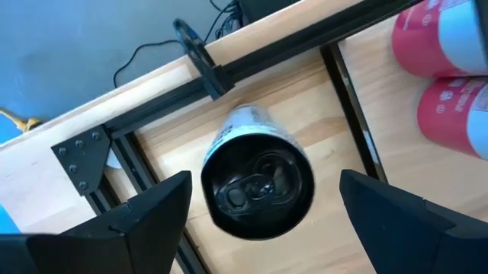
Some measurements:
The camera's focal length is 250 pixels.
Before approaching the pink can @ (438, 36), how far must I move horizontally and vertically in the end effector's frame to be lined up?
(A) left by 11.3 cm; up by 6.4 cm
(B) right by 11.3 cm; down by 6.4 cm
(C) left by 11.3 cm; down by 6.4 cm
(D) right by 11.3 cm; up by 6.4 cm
D
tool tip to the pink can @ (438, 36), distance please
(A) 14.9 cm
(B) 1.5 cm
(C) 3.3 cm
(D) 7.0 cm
A
